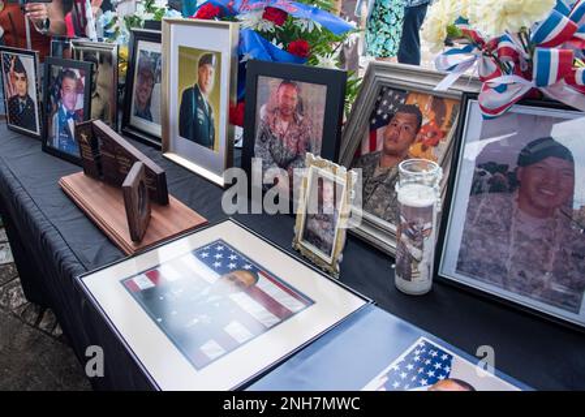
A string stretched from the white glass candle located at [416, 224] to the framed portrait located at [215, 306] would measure 31.2 cm.
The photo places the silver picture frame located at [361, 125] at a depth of 109.1 cm.
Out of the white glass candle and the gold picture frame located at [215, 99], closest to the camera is the white glass candle.
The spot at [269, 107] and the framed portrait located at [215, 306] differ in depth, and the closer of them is the framed portrait located at [215, 306].
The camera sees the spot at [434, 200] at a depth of 89.6 cm.
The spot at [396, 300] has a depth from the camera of 94.1 cm.
